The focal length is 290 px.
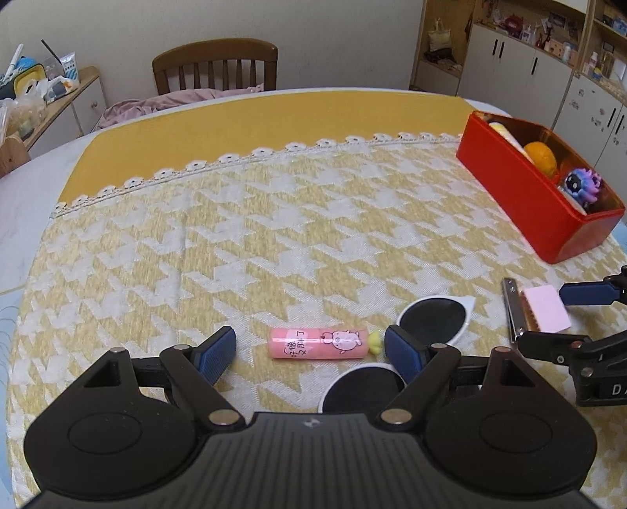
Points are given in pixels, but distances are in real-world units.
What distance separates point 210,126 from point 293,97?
0.140 metres

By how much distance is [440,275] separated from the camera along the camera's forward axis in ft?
0.655

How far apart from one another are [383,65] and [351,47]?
0.181 m

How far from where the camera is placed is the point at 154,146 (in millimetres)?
302

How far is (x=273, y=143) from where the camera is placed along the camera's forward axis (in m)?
0.300

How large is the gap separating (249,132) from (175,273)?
20.3 cm

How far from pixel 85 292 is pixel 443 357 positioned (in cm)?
23.5

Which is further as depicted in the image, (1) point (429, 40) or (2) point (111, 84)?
(1) point (429, 40)

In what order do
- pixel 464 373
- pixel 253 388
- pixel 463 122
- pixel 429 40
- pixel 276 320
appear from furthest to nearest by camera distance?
pixel 429 40
pixel 463 122
pixel 276 320
pixel 253 388
pixel 464 373

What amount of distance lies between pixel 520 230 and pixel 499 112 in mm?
431

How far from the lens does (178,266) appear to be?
19.5cm

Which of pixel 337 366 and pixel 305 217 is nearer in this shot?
pixel 337 366

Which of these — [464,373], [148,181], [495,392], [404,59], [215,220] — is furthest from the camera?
[404,59]

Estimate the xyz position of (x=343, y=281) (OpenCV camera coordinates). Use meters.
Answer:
(0.022, 0.014, 0.194)

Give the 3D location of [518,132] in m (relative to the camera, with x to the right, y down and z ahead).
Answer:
(0.289, -0.178, 0.304)

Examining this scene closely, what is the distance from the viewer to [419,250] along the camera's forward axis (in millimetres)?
214

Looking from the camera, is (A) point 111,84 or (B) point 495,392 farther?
(A) point 111,84

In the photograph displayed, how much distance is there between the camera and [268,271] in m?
0.196

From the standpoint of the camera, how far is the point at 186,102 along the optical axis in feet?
2.407

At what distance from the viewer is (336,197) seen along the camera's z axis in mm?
247

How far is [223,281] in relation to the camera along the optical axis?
0.190 metres

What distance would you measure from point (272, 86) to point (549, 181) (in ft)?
2.753

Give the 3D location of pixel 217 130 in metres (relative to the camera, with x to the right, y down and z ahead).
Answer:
(-0.114, -0.159, 0.321)
